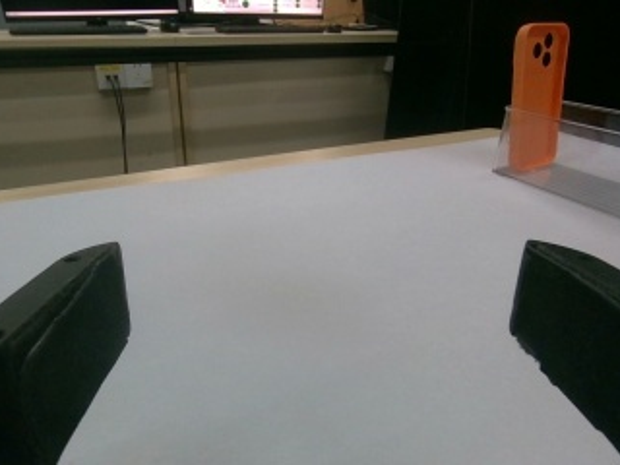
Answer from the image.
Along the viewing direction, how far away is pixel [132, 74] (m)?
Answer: roughly 1.31 m
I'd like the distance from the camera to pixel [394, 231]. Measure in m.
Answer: roughly 0.36 m
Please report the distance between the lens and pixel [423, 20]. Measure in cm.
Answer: roughly 139 cm
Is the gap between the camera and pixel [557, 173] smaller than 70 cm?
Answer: yes
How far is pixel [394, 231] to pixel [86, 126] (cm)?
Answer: roughly 128 cm
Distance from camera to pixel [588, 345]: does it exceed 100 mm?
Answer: no
